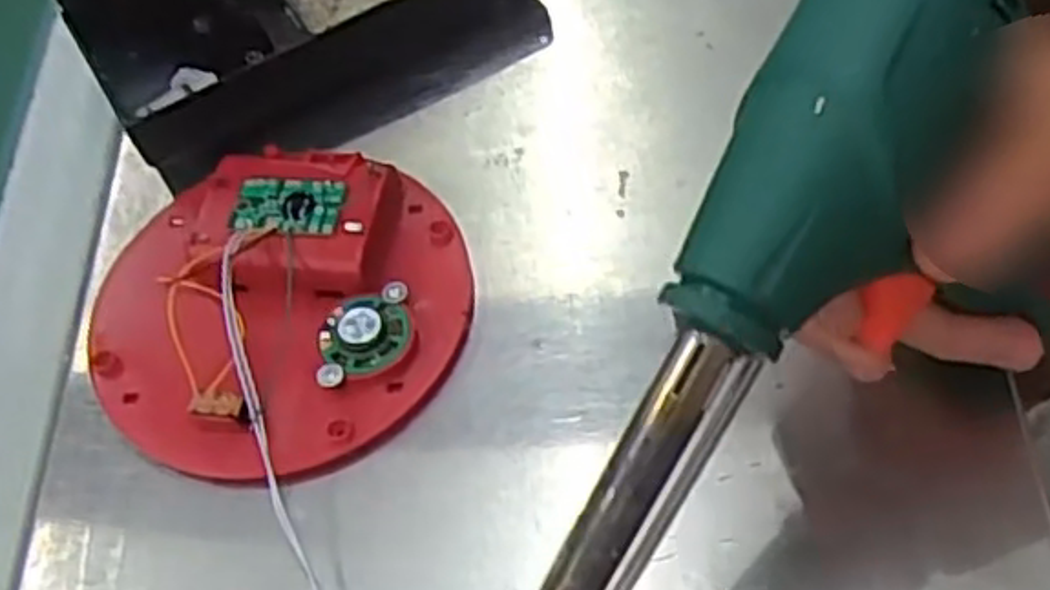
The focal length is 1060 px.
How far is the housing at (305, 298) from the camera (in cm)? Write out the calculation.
Edge pixels: (90, 317), (473, 317)
Actual size ~ 12.3 cm
Size in pixels = 473 - 90 = 383 px
Depth = focal length * actual size / size in pixels = 1060 * 12.3 / 383 = 34.0 cm
